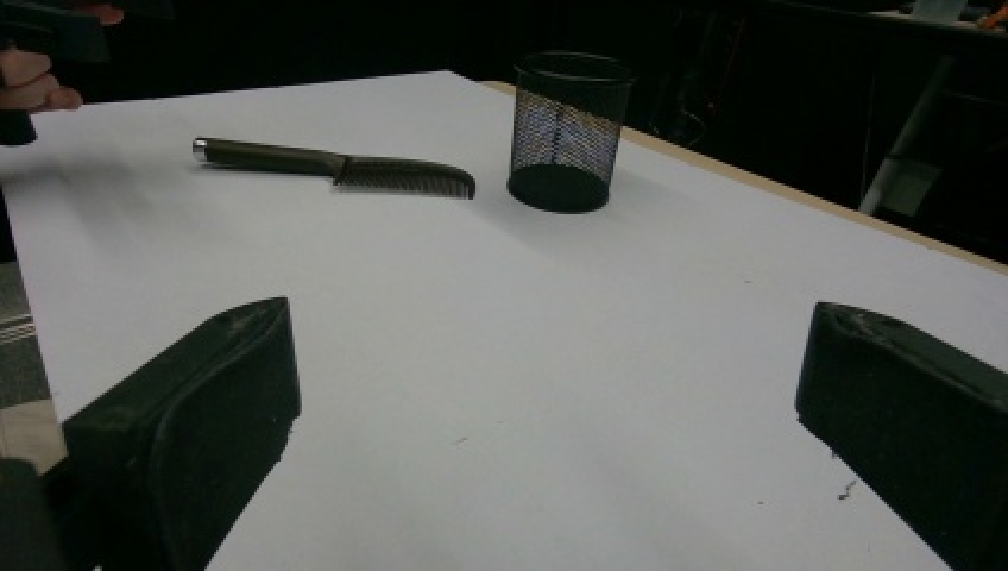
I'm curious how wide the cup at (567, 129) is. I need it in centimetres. 7.5 centimetres
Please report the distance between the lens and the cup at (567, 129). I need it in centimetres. I'd say 35.8 centimetres.
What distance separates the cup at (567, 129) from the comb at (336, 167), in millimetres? It's about 182 millimetres.
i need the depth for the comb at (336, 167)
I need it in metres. The comb at (336, 167) sits about 0.404 metres away.
